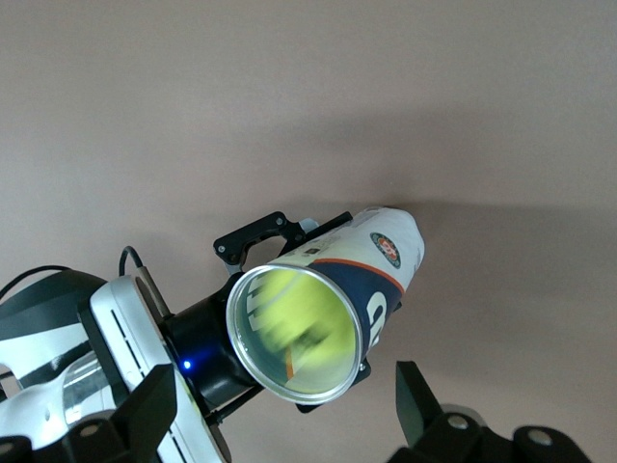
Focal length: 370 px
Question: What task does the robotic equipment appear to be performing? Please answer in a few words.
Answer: Gripping and holding a cylindrical can

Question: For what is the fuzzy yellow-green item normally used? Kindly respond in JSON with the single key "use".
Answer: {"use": "playing tennis"}

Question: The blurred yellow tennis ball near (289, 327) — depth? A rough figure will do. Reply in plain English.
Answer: Looks like 213mm.

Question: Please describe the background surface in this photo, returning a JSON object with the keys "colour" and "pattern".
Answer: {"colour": "greyish beige", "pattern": "plain"}

